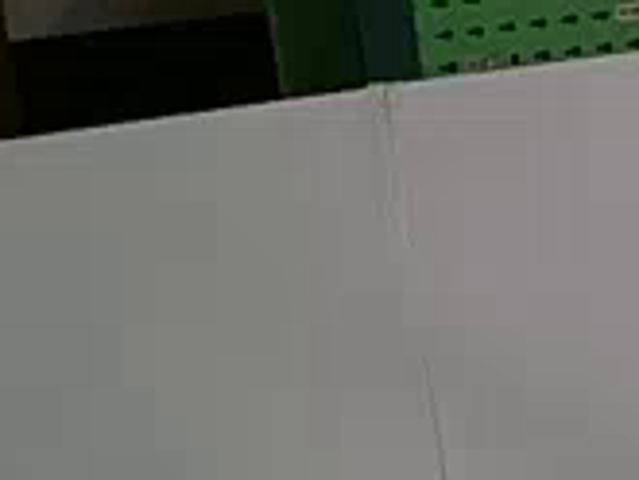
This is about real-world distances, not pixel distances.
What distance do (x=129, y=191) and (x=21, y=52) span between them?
1093 mm

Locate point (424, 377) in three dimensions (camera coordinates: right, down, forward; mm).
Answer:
(56, 72, 437)

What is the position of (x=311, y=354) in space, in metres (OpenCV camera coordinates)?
(-0.002, 0.059, 0.442)

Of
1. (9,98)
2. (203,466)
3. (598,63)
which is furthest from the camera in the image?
(9,98)

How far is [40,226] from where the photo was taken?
453 mm

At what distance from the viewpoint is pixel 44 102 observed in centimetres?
143.7

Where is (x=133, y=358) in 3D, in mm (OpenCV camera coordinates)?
(-92, 60, 453)

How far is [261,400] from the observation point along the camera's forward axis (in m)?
0.447

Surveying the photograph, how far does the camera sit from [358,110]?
43.1cm

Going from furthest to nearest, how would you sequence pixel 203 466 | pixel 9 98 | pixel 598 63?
pixel 9 98 → pixel 203 466 → pixel 598 63

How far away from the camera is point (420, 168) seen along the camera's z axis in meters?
0.430

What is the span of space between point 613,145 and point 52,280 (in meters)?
0.296

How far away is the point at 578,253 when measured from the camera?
0.424 meters

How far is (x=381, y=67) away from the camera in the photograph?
33.46 inches

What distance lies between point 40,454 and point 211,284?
124mm

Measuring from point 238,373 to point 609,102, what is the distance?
0.239 metres

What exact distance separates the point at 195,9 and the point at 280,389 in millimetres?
1090

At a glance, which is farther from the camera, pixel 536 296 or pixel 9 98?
pixel 9 98

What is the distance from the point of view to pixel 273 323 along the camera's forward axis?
44.3 centimetres

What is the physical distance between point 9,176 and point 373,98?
0.610 ft

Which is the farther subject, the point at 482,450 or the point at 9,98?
the point at 9,98

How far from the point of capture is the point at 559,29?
842mm

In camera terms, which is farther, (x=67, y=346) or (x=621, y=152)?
(x=67, y=346)
